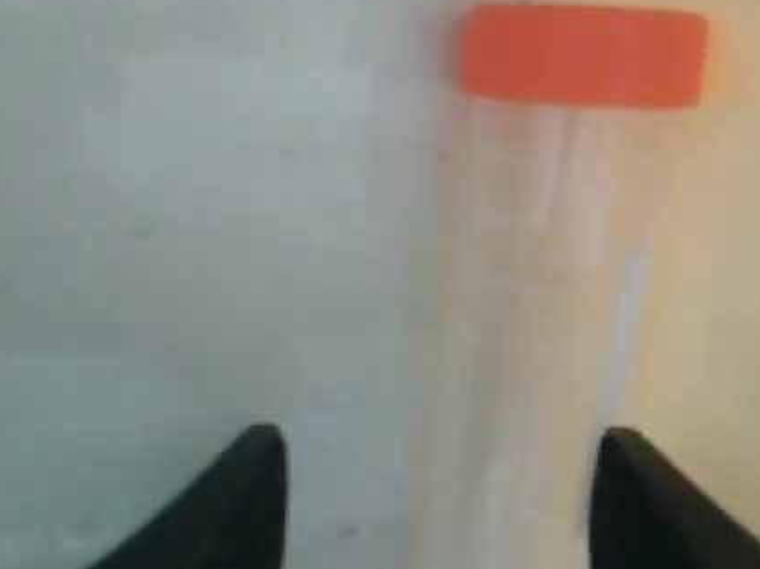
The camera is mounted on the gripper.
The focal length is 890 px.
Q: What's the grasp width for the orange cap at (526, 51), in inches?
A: Close to 0.5 in.
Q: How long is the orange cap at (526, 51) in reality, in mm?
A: Probably 33 mm.
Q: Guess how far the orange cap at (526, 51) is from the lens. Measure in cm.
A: About 11.4 cm from the camera.
